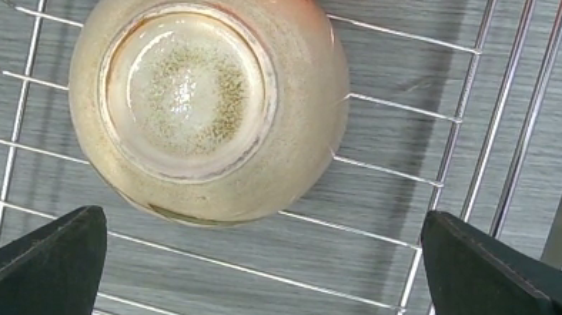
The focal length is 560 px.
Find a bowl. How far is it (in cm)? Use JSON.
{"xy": [210, 71], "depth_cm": 18.5}
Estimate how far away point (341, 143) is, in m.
0.27
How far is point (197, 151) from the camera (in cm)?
18.6
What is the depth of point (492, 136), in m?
0.24
